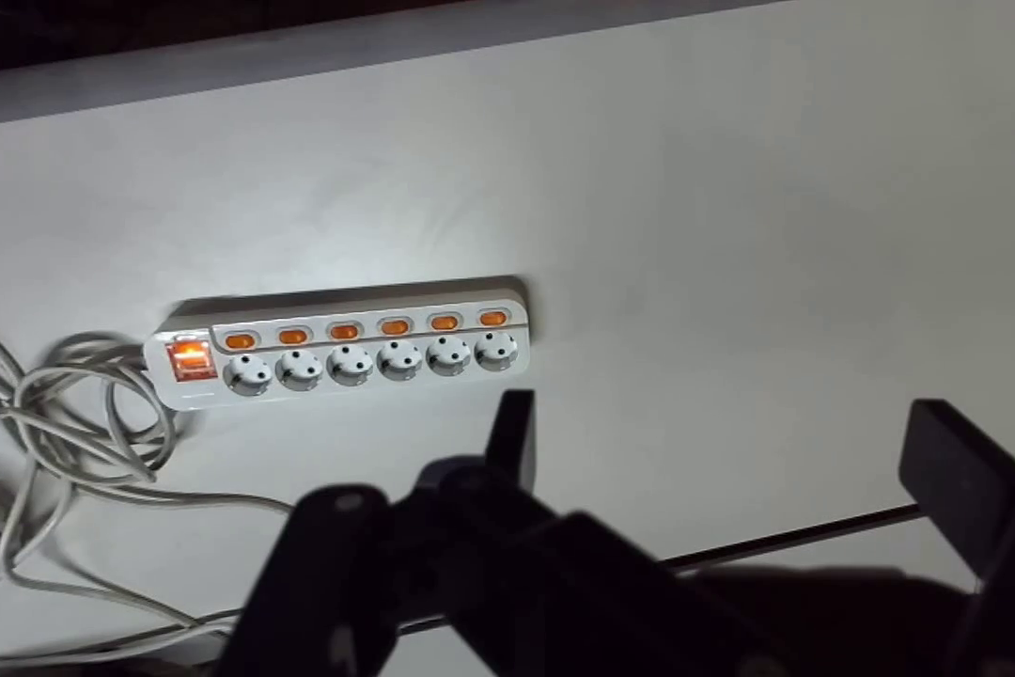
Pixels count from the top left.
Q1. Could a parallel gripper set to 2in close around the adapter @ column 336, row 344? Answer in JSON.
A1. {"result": false}

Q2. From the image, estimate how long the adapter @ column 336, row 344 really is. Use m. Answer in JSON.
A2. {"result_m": 0.317}

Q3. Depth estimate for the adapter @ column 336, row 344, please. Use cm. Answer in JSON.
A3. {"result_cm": 59.2}

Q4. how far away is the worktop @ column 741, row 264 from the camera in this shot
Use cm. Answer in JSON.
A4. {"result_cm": 66.6}

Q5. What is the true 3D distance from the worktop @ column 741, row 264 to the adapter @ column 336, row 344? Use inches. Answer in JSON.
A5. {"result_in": 14.9}

